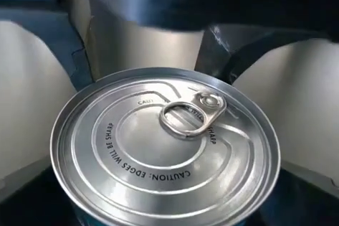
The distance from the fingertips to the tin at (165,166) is 0.025 meters.
